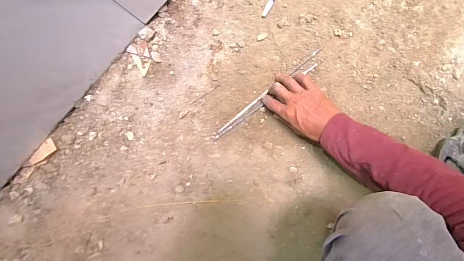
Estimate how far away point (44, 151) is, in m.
0.616
